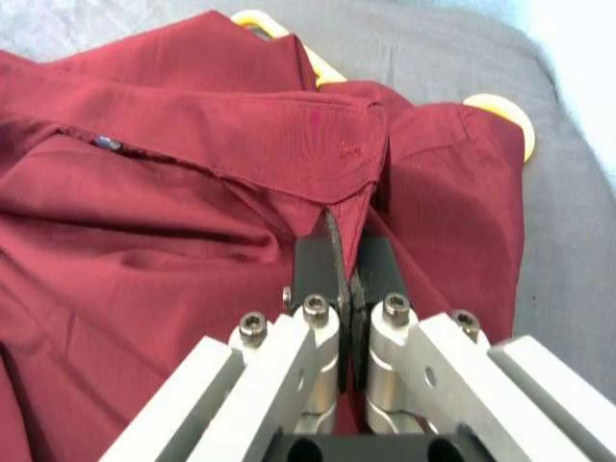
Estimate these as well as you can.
Q1. Is the camera more than 10 centimetres away from the spot at x=574, y=219?
A1. Yes

Q2. Of the spot at x=110, y=102 and the spot at x=436, y=64, which lies nearer to the camera?
A2. The spot at x=110, y=102

Q3. Camera-to-spot at x=309, y=116 range, in centimeters? Round it.
A3. 16 centimetres

Q4. Say the depth of the spot at x=141, y=390. Measure in centimeters. Round it.
A4. 15 centimetres

Q5. What's the camera's distance to the spot at x=378, y=372, in centimeters? Round it.
A5. 9 centimetres

